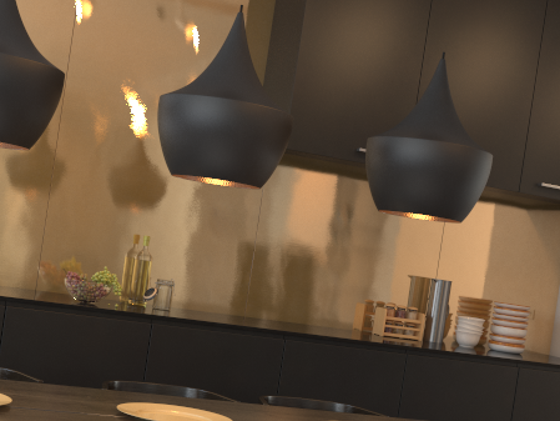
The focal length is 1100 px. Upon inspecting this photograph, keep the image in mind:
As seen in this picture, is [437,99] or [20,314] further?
[20,314]

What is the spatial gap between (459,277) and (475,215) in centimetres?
36

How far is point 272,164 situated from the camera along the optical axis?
3.30 m

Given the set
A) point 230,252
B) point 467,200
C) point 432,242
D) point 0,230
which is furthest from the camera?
point 432,242

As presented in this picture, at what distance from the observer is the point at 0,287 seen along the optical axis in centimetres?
512

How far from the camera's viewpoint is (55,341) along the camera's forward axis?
468 cm

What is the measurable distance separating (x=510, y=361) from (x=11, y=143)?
3.18m

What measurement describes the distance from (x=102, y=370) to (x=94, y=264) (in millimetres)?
823

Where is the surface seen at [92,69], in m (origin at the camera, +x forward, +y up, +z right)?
(5.43, 0.68, -0.91)

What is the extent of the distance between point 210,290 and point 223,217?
38 centimetres

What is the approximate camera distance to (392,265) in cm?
598

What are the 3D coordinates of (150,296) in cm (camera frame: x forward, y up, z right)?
(520, -41, -61)

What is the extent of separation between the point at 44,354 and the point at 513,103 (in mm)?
2682

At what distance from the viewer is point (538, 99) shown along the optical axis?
18.8 feet

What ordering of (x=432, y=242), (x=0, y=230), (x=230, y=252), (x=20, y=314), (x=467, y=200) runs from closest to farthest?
(x=467, y=200) < (x=20, y=314) < (x=0, y=230) < (x=230, y=252) < (x=432, y=242)

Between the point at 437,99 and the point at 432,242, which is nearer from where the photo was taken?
the point at 437,99

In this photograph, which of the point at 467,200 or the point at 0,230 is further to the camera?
the point at 0,230

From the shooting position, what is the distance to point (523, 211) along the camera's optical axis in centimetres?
626

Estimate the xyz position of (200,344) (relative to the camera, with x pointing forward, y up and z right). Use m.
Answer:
(4.89, -0.60, -0.36)

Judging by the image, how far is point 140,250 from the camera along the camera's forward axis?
5.51m

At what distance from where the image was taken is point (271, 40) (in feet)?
18.7

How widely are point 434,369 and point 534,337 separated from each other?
1230mm

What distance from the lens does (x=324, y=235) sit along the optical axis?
5.85 meters
